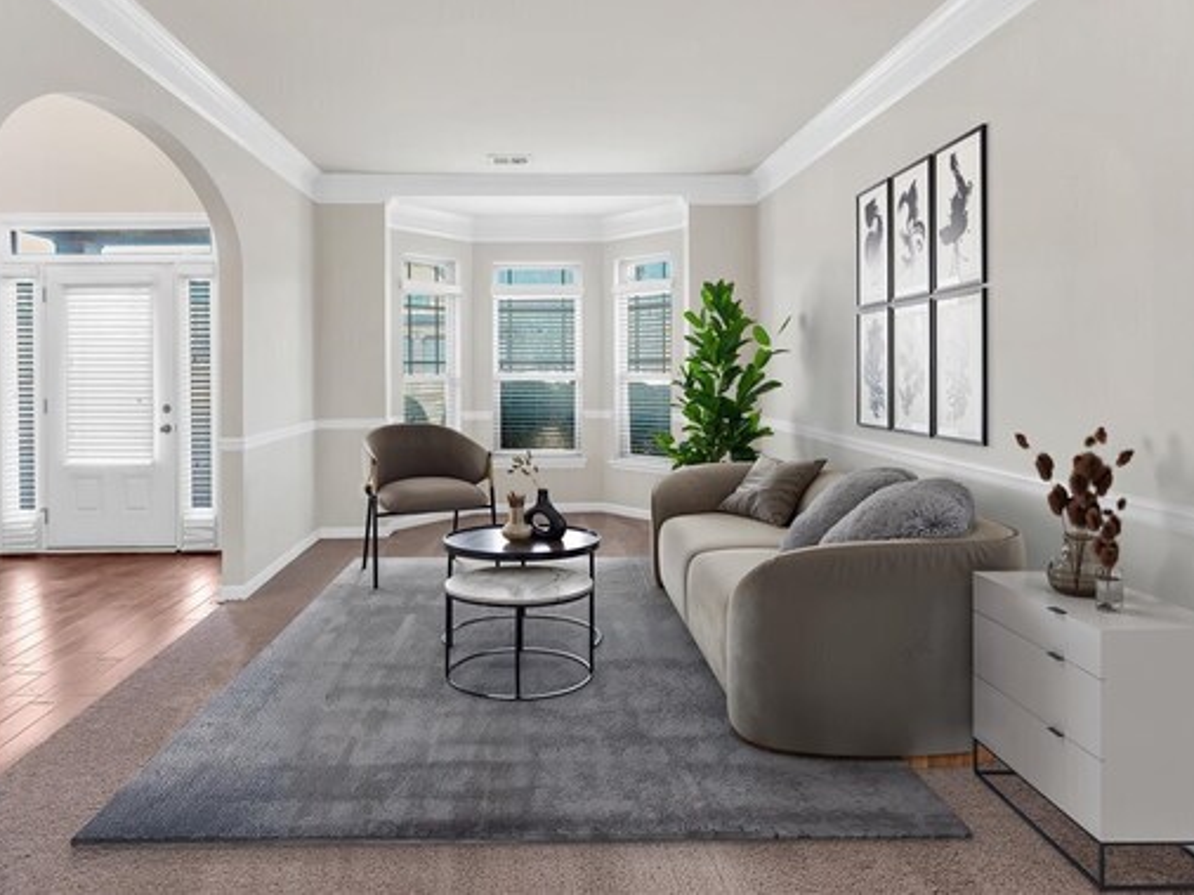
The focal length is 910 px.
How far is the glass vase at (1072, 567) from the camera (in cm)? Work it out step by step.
Opposite edges: (1072, 528), (1072, 596)
Physical span ≈ 18.7 cm
Span in the image = 596 − 528 = 68 px
Distance from the camera = focal length × physical span ÷ span in the image = 910 × 18.7 ÷ 68 = 250.2 cm
